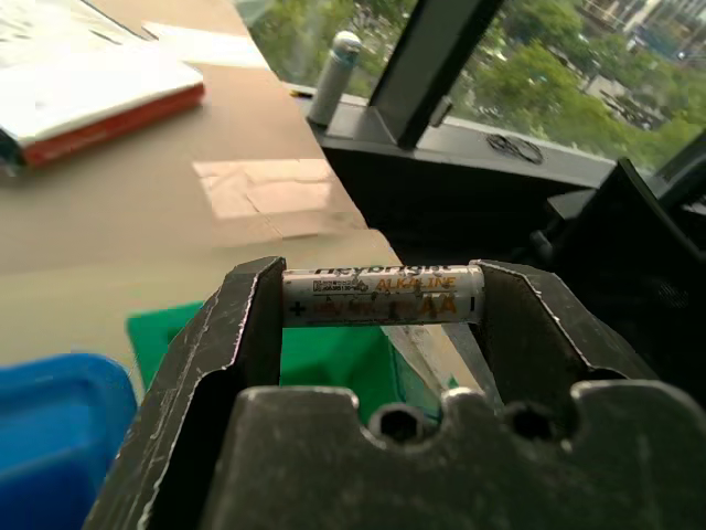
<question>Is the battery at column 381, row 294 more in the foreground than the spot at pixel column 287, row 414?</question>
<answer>nope</answer>
